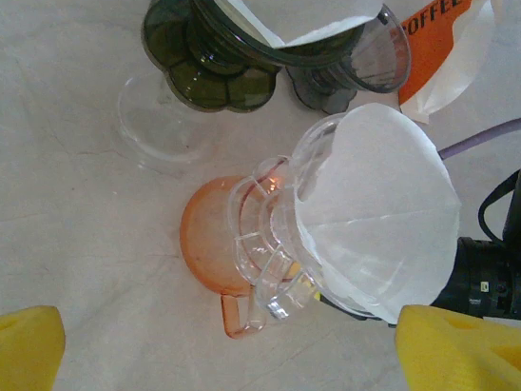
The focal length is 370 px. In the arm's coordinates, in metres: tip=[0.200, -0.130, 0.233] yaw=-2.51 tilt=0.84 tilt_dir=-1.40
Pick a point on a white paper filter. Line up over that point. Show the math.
White paper filter: at (378, 211)
Where the gripper would land: (98, 301)
Error right in the image ≈ 0.093 m
Error up in the image ≈ 0.044 m
Image right, in the arm's axes = (cos(yaw), sin(yaw)) = (cos(-2.51), sin(-2.51)) = (-0.807, -0.590)
Image up, in the arm's axes = (-sin(yaw), cos(yaw)) = (0.590, -0.807)
Move = error right × image right + error up × image up = 0.093 × (-0.807, -0.590) + 0.044 × (0.590, -0.807) = (-0.049, -0.090) m
Goal = tip + move = (0.200, -0.130) + (-0.049, -0.090) = (0.151, -0.220) m
Length of the move = √((-0.049)² + (-0.090)²) = 0.102 m
Lined up already (within 0.02 m)? 0.102 ≥ 0.02, so no
